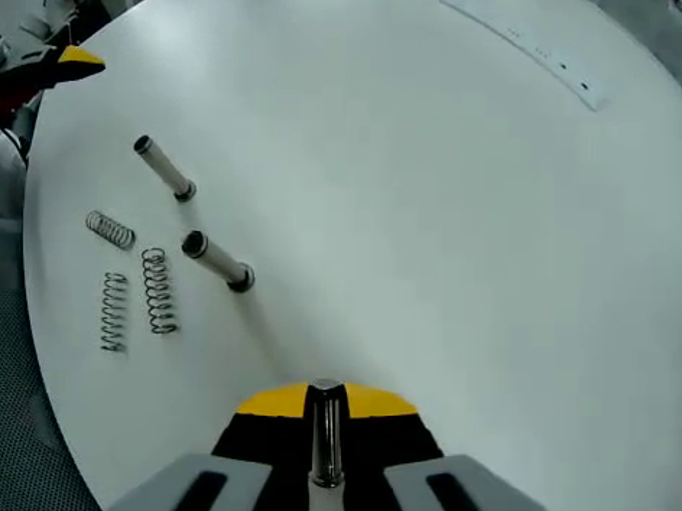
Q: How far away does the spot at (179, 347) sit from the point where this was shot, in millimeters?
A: 157 mm
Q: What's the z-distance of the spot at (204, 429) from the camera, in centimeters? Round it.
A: 14 cm
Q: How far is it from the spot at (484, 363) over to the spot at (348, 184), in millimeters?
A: 133 mm
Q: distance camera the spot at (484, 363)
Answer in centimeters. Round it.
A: 15 cm
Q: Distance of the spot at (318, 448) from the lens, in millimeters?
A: 93 mm
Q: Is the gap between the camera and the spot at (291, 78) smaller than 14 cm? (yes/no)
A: No
